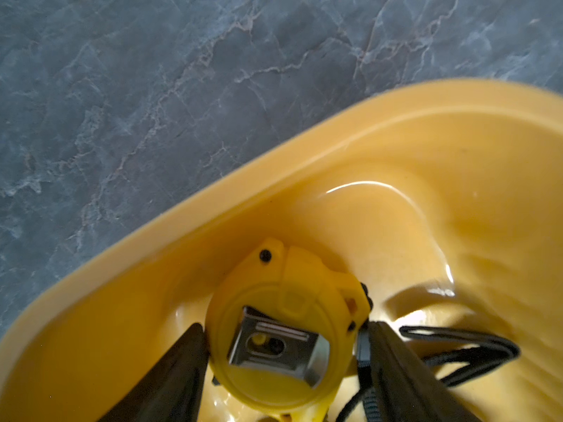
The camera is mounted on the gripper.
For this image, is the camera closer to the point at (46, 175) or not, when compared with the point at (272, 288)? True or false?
False.

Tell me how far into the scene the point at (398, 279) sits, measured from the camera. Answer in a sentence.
The camera is 11.1cm from the point at (398, 279).

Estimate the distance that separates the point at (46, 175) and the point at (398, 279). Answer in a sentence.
I'd say 17.4cm.

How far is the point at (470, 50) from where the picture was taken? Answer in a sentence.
I'd estimate 9.9cm.

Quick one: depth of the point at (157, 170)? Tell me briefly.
11.1cm from the camera.

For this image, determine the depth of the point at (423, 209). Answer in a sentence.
It's about 10.5cm away.

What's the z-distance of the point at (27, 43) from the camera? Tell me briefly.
About 10.6cm.

